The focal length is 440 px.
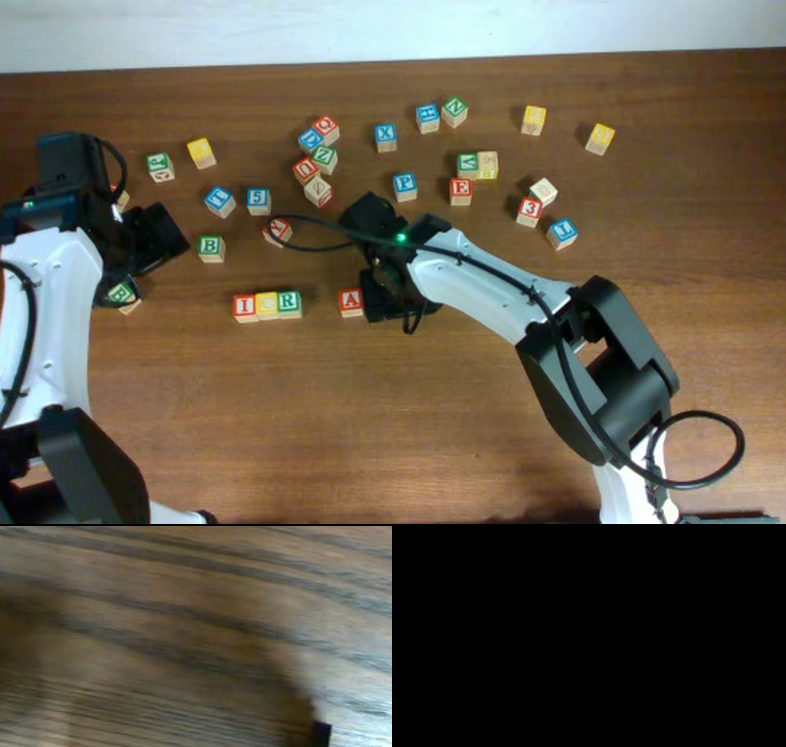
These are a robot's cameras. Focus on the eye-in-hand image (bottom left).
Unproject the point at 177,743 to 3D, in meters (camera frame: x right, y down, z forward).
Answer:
(-0.005, 0.024, 0.100)

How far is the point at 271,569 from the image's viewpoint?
3.42 inches

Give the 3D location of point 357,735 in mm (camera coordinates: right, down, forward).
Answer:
(35, 22, 100)

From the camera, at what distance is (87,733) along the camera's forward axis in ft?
0.33

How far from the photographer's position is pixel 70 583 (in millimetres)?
87

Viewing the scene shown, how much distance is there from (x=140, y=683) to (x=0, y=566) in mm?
38

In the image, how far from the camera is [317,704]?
9.7cm

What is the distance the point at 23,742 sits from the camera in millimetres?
100

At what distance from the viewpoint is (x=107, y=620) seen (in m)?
0.09

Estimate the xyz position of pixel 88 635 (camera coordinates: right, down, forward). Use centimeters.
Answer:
(-2.3, 0.0, 9.1)

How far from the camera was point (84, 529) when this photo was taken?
8.4 cm

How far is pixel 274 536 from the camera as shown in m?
0.09

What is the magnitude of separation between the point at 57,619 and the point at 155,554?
0.03 meters

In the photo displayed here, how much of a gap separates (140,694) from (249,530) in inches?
1.64

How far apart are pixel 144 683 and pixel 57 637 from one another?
22mm

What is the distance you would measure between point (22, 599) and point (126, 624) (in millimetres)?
23

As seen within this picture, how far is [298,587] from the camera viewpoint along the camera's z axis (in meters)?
0.09

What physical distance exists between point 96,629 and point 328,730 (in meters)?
0.06
